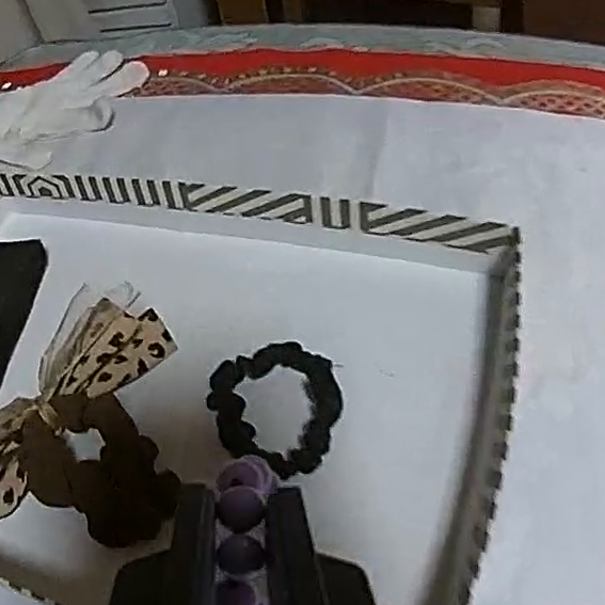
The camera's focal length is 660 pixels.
Would a ruler show the black scrunchie at 237,433 as wider than 10 centimeters? nope
the depth at the white glove at 12,129? Tell me briefly. 49.7 centimeters, roughly.
How far away does the black scrunchie at 237,433 sit from the point where this was shot? Tell me briefly. 28.6 centimeters or so.
